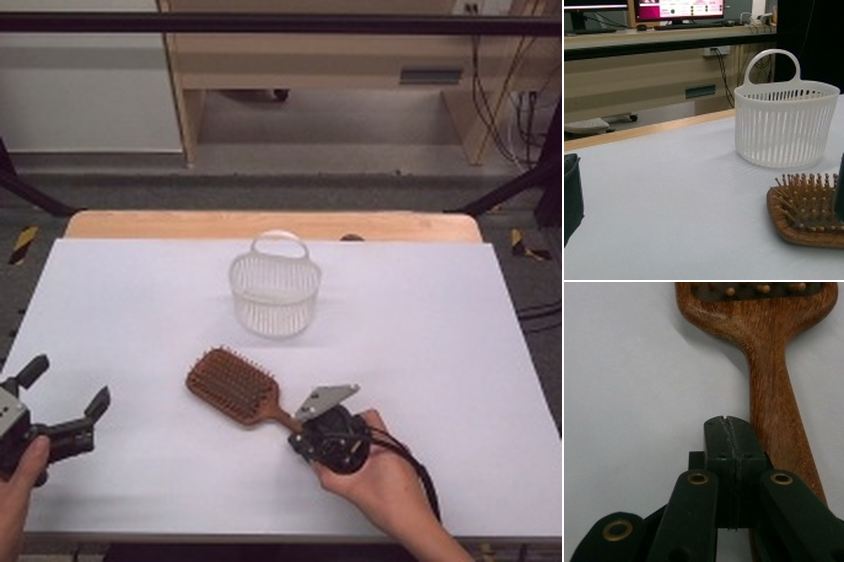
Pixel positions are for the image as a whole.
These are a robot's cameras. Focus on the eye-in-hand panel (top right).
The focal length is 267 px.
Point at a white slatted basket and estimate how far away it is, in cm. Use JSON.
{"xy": [785, 123], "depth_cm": 31.8}
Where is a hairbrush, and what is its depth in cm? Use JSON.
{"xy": [805, 207], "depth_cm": 24.4}
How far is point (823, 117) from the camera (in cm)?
32.7
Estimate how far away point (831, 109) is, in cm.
32.9
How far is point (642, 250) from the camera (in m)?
0.231
